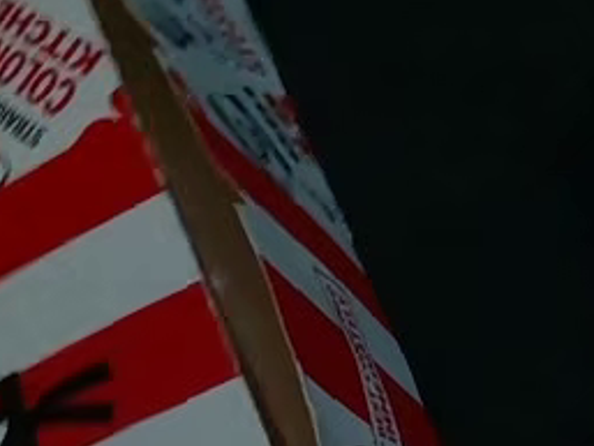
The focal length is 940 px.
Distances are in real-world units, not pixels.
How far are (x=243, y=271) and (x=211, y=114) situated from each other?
0.131 ft

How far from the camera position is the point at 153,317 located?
123 millimetres

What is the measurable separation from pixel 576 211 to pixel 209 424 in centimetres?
46.6

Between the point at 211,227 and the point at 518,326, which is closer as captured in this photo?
the point at 211,227

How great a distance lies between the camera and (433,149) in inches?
22.49

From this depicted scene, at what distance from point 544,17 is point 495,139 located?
0.082 meters

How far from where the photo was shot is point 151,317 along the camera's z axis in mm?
123

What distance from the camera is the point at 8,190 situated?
0.143m

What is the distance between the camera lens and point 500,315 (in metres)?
0.539

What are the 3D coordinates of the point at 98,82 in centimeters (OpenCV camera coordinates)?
(-3.0, -2.1, 14.2)

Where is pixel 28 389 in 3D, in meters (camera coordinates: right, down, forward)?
(-0.037, 0.023, 0.126)

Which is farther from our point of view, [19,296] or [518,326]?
[518,326]

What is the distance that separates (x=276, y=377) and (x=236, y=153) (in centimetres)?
5.0

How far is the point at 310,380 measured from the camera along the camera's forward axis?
0.401ft

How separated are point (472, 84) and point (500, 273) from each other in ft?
0.388

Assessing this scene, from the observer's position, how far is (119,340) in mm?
123

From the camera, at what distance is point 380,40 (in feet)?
1.956

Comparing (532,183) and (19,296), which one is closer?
(19,296)

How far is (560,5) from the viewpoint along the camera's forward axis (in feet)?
1.901

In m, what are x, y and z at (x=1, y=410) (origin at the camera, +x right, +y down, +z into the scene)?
(-0.041, 0.026, 0.127)

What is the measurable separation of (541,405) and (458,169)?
0.147m
